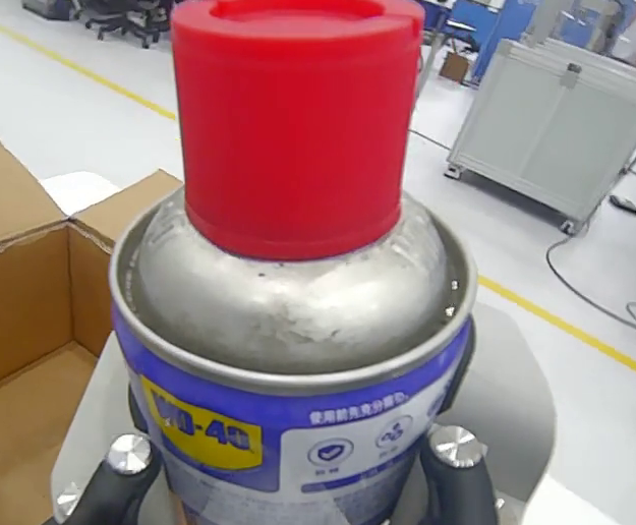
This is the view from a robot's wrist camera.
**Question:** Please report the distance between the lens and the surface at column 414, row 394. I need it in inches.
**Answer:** Looks like 3.0 inches.

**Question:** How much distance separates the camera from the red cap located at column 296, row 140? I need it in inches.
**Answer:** Around 2.6 inches.

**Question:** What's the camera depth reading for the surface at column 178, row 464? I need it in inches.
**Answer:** The camera is 3.3 inches from the surface at column 178, row 464.

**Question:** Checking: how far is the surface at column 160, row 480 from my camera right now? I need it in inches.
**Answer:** That's 3.3 inches.

